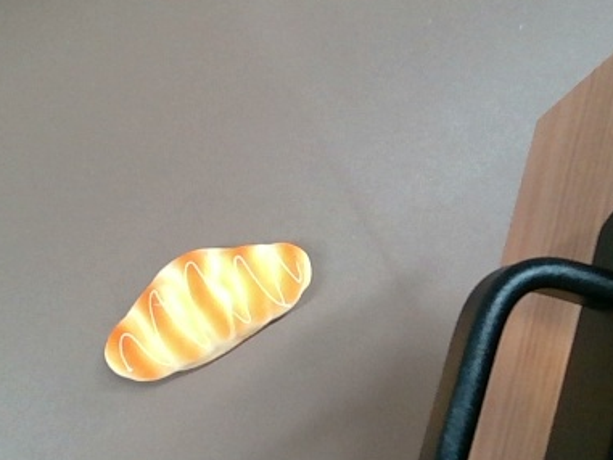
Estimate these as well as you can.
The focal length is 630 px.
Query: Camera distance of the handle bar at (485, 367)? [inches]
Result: 5.1
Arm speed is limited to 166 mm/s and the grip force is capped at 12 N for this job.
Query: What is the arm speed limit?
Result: The arm speed limit is 166 mm/s.
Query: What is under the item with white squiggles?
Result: A plain grey surface
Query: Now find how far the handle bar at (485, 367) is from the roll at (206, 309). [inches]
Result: 10.9
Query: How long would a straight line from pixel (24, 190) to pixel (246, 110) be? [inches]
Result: 6.2
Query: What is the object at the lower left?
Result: It looks like a bread roll, possibly a toy one.
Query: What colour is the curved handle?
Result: Black
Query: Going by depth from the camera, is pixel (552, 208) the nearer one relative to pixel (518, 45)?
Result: yes
